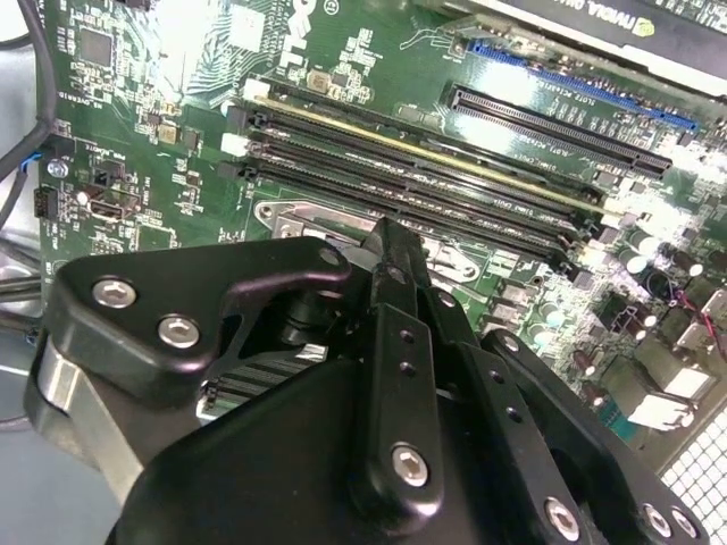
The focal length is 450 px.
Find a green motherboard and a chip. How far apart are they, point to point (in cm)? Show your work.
Green motherboard: pixel (557, 175), depth: about 18.5 cm
Chip: pixel (97, 45), depth: about 16.7 cm
Gap in the image plane: about 18.6 cm
Depth gap = 18.5 - 16.7 = 1.8 cm
Distance = sqrt(gap in the image plane^2 + depth gap^2) = sqrt(18.6^2 + 1.8^2) = 18.7 cm
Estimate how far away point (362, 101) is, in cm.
17.4
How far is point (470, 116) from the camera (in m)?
0.175
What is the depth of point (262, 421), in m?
0.067
